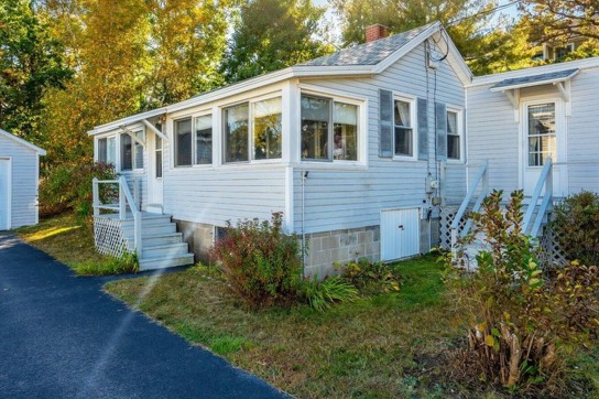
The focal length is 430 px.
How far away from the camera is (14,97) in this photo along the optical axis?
2298 centimetres

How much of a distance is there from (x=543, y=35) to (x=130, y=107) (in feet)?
60.2

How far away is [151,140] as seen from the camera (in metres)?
11.9

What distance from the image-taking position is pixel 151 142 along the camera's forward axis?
11.9 m

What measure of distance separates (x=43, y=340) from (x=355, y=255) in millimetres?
5312

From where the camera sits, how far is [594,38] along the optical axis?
18452mm

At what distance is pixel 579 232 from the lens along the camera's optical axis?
8296 mm

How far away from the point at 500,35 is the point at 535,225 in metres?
13.4

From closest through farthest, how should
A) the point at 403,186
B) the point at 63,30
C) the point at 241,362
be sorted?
the point at 241,362, the point at 403,186, the point at 63,30

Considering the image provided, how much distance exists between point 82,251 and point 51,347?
22.4ft

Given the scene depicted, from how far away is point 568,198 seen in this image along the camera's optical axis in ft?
28.3

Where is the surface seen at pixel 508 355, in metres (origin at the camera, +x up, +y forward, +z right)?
(-1.45, 4.18, 1.95)

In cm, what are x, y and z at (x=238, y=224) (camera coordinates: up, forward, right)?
(-42, 766, -108)

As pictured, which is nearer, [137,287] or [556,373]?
[556,373]

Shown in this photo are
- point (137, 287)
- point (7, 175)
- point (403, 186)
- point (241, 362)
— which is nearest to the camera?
point (241, 362)

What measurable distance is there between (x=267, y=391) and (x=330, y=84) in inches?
214

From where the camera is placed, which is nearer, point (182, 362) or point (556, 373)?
point (556, 373)

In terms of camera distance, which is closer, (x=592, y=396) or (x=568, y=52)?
(x=592, y=396)

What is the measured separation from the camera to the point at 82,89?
16370 mm

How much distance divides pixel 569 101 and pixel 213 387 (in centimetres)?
943

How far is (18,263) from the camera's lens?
34.3 feet

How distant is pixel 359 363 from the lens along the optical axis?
4724mm

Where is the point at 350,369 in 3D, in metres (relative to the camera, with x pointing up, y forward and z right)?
(-1.74, 4.60, 0.53)
